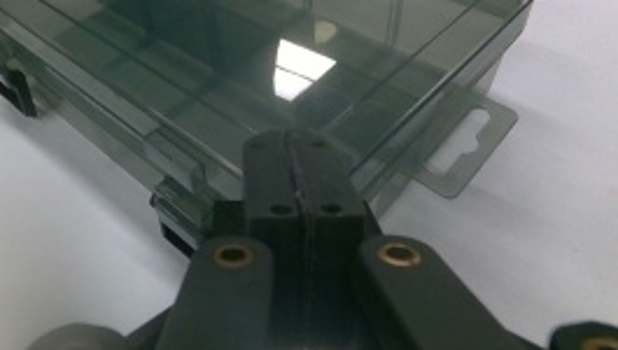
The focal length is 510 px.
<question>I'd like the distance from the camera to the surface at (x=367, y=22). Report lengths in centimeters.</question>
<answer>The depth is 23.0 cm.</answer>
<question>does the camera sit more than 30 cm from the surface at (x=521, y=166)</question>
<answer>No.</answer>
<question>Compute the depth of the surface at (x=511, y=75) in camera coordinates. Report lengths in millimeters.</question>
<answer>It's about 226 mm away.</answer>
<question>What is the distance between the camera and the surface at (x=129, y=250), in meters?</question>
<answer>0.173 m, roughly.</answer>
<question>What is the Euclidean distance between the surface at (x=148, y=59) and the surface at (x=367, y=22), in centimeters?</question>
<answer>Roughly 10.2 cm.</answer>
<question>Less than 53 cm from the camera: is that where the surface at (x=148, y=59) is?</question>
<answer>Yes.</answer>
